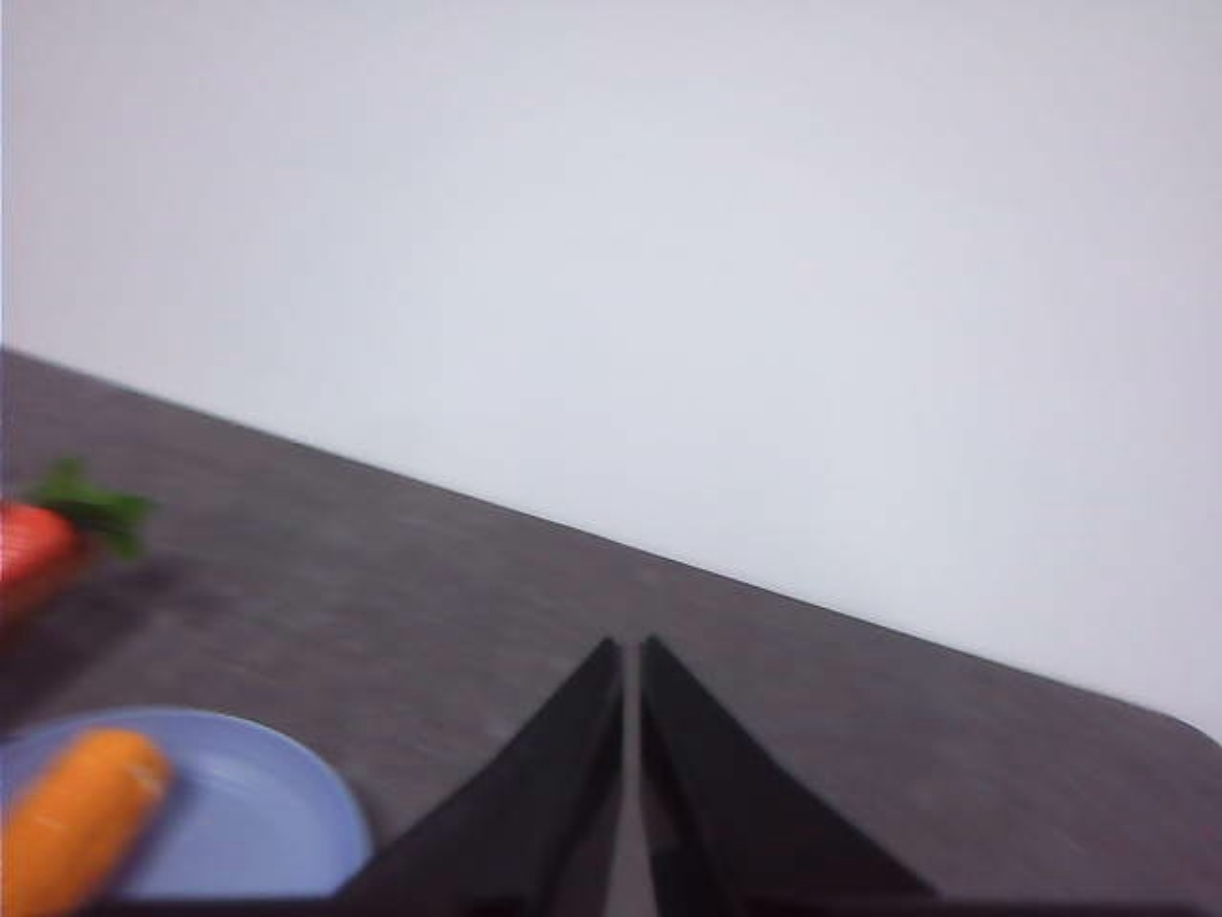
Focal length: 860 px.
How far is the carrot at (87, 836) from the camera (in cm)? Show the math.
Real size ≈ 4.9 cm
Opposite edges: (27, 789), (120, 863)
Apparent size = √((120 − 27)² + (863 − 789)²) = 119 px
Distance = focal length × real size ÷ apparent size = 860 × 4.9 ÷ 119 = 35.4 cm
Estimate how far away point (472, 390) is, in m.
0.76
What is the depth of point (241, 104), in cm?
71.1
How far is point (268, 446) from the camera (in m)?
0.79
